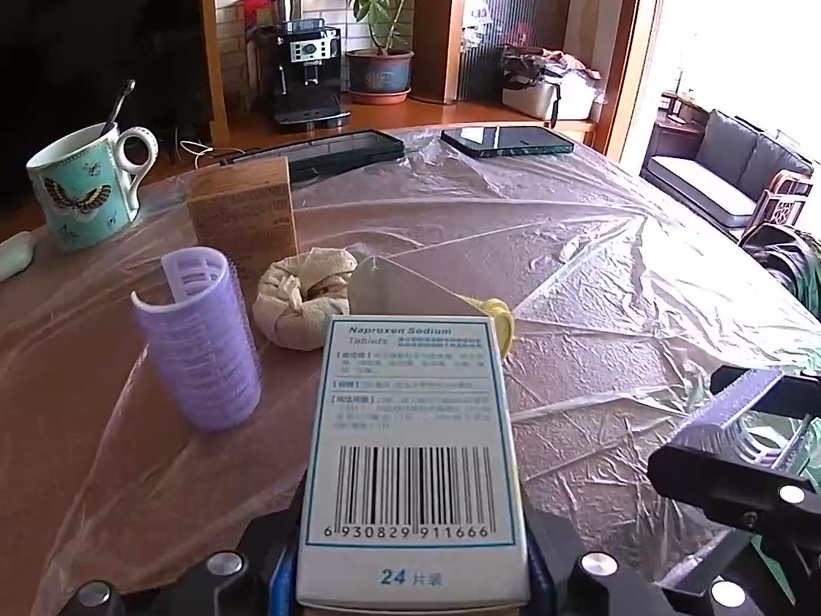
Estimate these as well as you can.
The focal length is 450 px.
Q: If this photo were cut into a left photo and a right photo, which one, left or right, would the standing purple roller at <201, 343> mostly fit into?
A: left
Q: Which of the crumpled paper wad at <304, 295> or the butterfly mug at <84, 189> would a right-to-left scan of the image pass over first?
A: the crumpled paper wad
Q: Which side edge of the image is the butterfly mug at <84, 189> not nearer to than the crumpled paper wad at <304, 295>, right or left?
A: right
